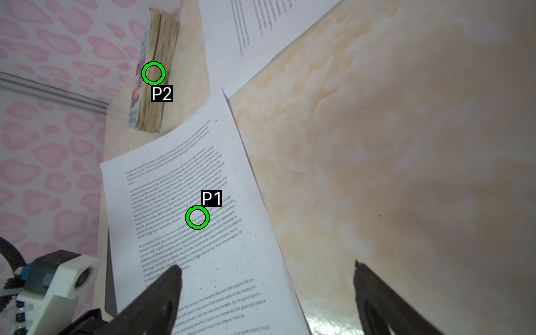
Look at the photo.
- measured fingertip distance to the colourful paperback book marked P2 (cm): 37
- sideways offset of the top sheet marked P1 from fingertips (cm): left 9
